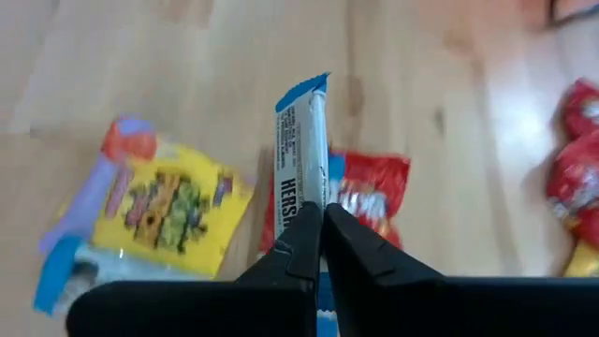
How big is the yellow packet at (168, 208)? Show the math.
Actual size ~ 6.4 cm
Opposite edges: (113, 184), (232, 236)
Size in the image = sqrt((232 - 113)**2 + (236 - 184)**2) = 130 px
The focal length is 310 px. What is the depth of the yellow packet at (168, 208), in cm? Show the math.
Depth = focal length * actual size / size in the image = 310 * 6.4 / 130 = 15.3 cm
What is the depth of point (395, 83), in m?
0.222
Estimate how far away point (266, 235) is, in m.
0.165
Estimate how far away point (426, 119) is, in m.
0.219
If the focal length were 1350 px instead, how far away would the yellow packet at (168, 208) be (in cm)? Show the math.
Depth = focal length * actual size / size in the image = 1350 * 6.4 / 130 = 66.5 cm
